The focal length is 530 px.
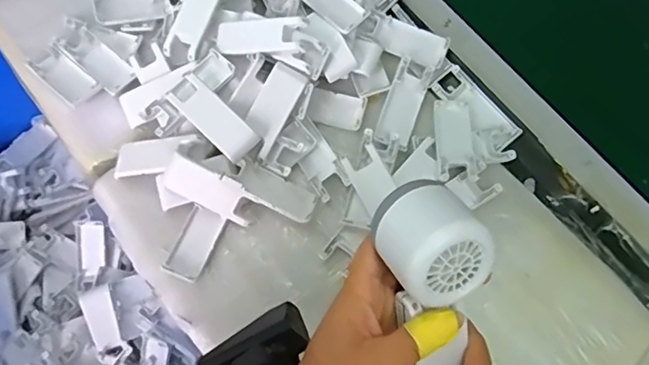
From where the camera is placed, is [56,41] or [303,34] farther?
[56,41]

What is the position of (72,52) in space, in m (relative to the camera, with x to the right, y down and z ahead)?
(-0.289, -0.150, 0.620)

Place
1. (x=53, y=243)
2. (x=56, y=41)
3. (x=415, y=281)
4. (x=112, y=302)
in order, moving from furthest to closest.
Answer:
(x=53, y=243), (x=112, y=302), (x=56, y=41), (x=415, y=281)

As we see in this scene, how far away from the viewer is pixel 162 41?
585 millimetres

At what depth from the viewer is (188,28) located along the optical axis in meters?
0.584

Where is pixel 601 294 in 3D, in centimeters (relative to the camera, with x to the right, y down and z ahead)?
(27.3, 11.0, 50.6)

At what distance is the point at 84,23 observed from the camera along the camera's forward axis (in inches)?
25.20

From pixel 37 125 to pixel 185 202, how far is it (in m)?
0.434

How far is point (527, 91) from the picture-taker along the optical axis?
1.987ft

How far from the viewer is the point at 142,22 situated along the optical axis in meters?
0.634

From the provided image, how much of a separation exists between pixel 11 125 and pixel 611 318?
0.843m

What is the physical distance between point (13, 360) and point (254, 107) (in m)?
0.530

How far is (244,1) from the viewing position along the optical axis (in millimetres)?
614

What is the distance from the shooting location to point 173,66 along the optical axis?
22.98 inches

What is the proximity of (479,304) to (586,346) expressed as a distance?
0.105 metres

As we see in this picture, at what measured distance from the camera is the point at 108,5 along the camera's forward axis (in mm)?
633

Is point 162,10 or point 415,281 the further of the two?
point 162,10

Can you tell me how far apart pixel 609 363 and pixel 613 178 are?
0.192 m

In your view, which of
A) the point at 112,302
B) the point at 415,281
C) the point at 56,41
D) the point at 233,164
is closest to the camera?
the point at 415,281

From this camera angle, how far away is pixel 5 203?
2.599 ft

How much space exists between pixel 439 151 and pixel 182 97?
276mm

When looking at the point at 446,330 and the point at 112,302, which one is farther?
the point at 112,302

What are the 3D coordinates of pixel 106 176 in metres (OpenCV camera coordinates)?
(-0.238, -0.008, 0.593)
